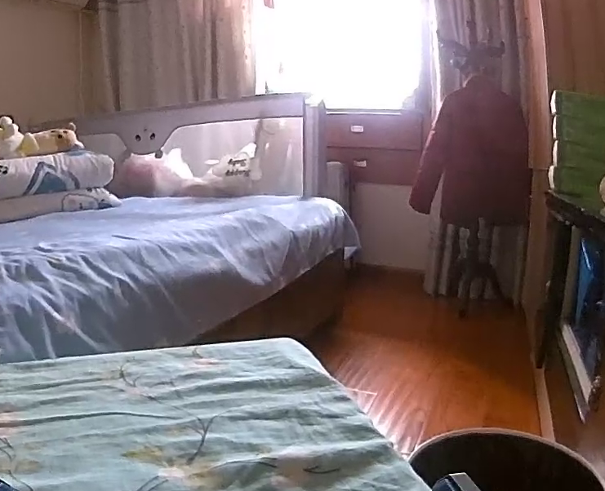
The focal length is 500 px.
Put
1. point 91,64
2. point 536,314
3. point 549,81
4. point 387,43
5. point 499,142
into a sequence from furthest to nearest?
point 91,64
point 387,43
point 499,142
point 536,314
point 549,81

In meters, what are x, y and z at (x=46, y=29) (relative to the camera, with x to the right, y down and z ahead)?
(-1.694, -1.610, 3.007)

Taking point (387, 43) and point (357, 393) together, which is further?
point (387, 43)

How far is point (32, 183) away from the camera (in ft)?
5.805

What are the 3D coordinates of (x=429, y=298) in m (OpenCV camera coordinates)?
(0.675, 0.258, 2.598)

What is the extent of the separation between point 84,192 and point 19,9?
6.288ft

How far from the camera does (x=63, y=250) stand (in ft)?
2.744

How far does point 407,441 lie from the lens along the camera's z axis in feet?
4.057

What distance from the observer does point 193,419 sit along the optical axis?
0.408m

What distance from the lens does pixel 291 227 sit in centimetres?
160.4

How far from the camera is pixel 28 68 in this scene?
2910 millimetres

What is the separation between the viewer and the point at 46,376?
470mm

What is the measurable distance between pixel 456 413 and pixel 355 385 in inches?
13.48

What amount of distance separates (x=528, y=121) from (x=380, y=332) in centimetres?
121.0

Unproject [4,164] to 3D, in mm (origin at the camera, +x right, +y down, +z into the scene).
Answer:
(-1131, -361, 1704)

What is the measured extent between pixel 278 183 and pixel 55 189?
37.69 inches

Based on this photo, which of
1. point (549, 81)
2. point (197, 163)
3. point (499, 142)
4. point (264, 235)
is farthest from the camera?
point (197, 163)

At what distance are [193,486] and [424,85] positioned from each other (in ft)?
8.928

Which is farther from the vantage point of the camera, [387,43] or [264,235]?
[387,43]

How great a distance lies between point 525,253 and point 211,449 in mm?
2351

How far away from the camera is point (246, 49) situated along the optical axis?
291.6 centimetres

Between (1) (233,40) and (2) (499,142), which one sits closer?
(2) (499,142)

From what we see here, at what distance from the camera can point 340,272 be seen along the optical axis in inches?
81.20
